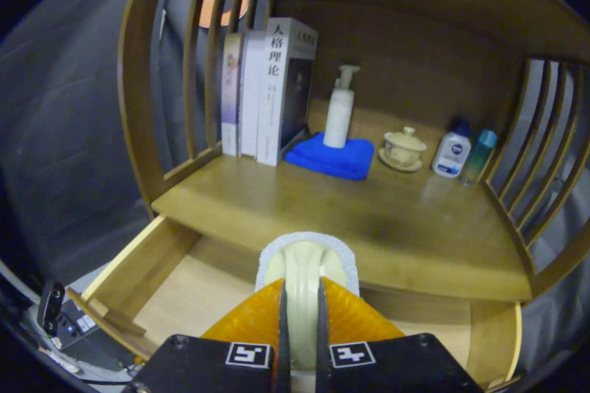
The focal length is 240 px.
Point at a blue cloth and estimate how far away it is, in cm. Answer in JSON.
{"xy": [343, 162], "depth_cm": 37.7}
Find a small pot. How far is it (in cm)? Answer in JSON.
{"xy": [405, 148], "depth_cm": 38.2}
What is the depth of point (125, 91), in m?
0.169
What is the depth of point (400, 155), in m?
0.395
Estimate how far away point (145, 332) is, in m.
0.189
